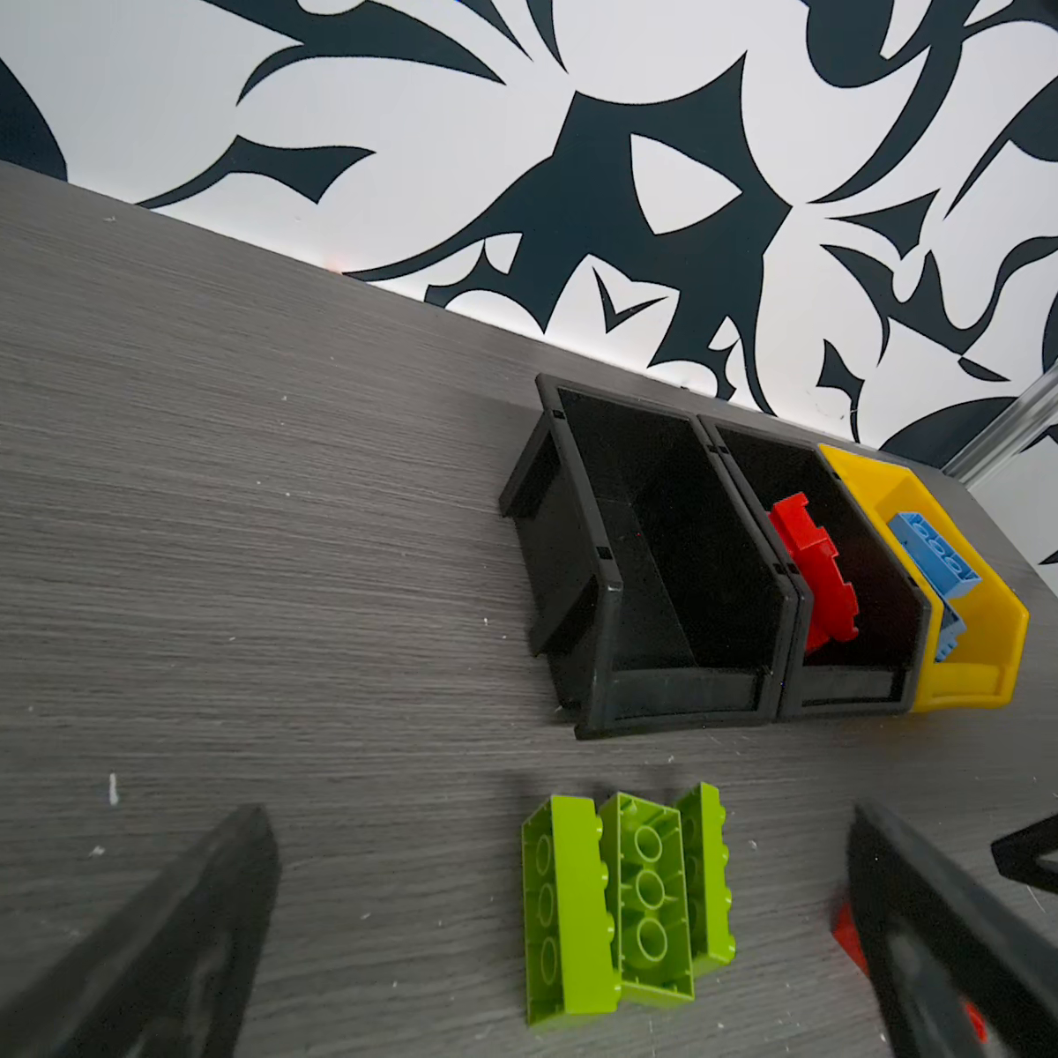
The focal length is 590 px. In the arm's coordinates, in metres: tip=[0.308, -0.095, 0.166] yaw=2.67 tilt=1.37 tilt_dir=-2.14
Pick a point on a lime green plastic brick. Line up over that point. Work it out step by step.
Lime green plastic brick: pixel (565, 920)
Spot straight below the gripper: (347, 1047)
Gap right in the picture: about 0.061 m
Gap up in the picture: about 0.031 m
Picture right, in the arm's axes = (cos(yaw), sin(yaw)) = (cos(2.67), sin(2.67)) = (-0.891, 0.454)
Picture up, in the arm's axes = (-sin(yaw), cos(yaw)) = (-0.454, -0.891)
Move = gap right * picture right + gap up * picture up = 0.061 * (-0.891, 0.454) + 0.031 * (-0.454, -0.891) = (-0.068, 0.000) m
Target = tip + move = (0.308, -0.095) + (-0.068, 0.000) = (0.240, -0.095) m
Length of the move = sqrt((-0.068)^2 + 0.000^2) = 0.068 m
Lined up before the move (within 0.02 m)? 0.068 >= 0.02, so no
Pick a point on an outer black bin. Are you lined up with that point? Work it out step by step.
Outer black bin: pixel (666, 604)
Spot straight below the gripper: (347, 1047)
Gap right in the picture: about 0.145 m
Gap up in the picture: about 0.212 m
Picture right, in the arm's axes = (cos(yaw), sin(yaw)) = (cos(2.67), sin(2.67)) = (-0.891, 0.454)
Picture up, in the arm's axes = (-sin(yaw), cos(yaw)) = (-0.454, -0.891)
Move = gap right * picture right + gap up * picture up = 0.145 * (-0.891, 0.454) + 0.212 * (-0.454, -0.891) = (-0.225, -0.123) m
Target = tip + move = (0.308, -0.095) + (-0.225, -0.123) = (0.083, -0.218) m
Length of the move = sqrt((-0.225)^2 + (-0.123)^2) = 0.256 m
Lined up (within 0.02 m)? 0.256 >= 0.02, so no
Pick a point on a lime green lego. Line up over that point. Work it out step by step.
Lime green lego: pixel (701, 806)
Spot straight below the gripper: (347, 1047)
Gap right in the picture: about 0.132 m
Gap up in the picture: about 0.083 m
Picture right, in the arm's axes = (cos(yaw), sin(yaw)) = (cos(2.67), sin(2.67)) = (-0.891, 0.454)
Picture up, in the arm's axes = (-sin(yaw), cos(yaw)) = (-0.454, -0.891)
Move = gap right * picture right + gap up * picture up = 0.132 * (-0.891, 0.454) + 0.083 * (-0.454, -0.891) = (-0.155, -0.014) m
Target = tip + move = (0.308, -0.095) + (-0.155, -0.014) = (0.153, -0.109) m
Length of the move = sqrt((-0.155)^2 + (-0.014)^2) = 0.156 m
Lined up before the move (within 0.02 m)? 0.156 >= 0.02, so no
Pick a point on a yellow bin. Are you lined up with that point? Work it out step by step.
Yellow bin: pixel (971, 681)
Spot straight below the gripper: (347, 1047)
Gap right in the picture: about 0.361 m
Gap up in the picture: about 0.195 m
Picture right, in the arm's axes = (cos(yaw), sin(yaw)) = (cos(2.67), sin(2.67)) = (-0.891, 0.454)
Picture up, in the arm's axes = (-sin(yaw), cos(yaw)) = (-0.454, -0.891)
Move = gap right * picture right + gap up * picture up = 0.361 * (-0.891, 0.454) + 0.195 * (-0.454, -0.891) = (-0.410, -0.010) m
Target = tip + move = (0.308, -0.095) + (-0.410, -0.010) = (-0.102, -0.105) m
Length of the move = sqrt((-0.410)^2 + (-0.010)^2) = 0.410 m
Lined up (within 0.02 m)? 0.410 >= 0.02, so no
